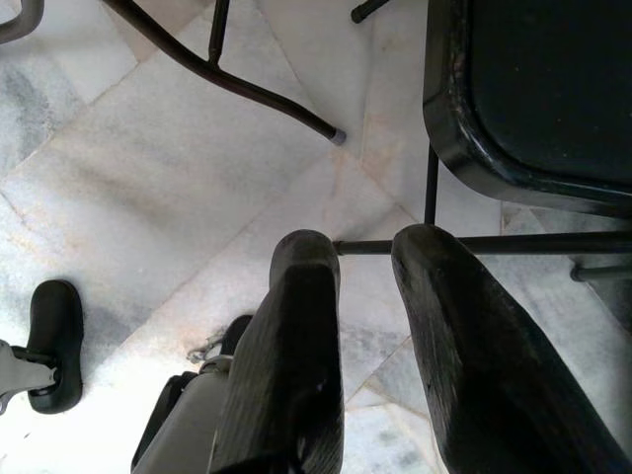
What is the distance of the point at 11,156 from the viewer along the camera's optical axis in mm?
643

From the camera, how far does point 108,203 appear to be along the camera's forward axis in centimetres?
64.8

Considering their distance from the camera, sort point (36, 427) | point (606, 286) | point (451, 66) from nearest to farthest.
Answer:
point (451, 66), point (36, 427), point (606, 286)

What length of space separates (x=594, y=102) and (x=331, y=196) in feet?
1.427

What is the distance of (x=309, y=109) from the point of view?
0.686 meters

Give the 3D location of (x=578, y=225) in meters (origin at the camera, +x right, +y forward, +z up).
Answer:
(0.485, 0.732, 0.009)

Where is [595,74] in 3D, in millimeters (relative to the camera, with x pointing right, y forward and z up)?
(198, 281, 111)

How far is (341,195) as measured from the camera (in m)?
0.679

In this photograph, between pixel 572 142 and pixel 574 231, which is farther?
pixel 574 231

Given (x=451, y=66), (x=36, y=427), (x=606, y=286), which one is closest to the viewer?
(x=451, y=66)

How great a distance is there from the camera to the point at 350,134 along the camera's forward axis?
0.688 m

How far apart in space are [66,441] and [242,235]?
42.1 cm

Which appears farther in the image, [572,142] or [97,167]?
[97,167]

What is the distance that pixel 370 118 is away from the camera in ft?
2.272

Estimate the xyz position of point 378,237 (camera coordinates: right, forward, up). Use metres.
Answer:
(0.106, 0.679, -0.012)

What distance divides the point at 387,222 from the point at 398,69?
0.273 meters

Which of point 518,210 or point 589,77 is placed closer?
point 589,77

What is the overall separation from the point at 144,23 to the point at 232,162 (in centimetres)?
26.3

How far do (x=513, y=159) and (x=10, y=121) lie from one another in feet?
2.461

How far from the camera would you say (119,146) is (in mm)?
656

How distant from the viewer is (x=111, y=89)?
66.1 cm

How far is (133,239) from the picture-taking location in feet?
2.118

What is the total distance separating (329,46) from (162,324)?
548 mm
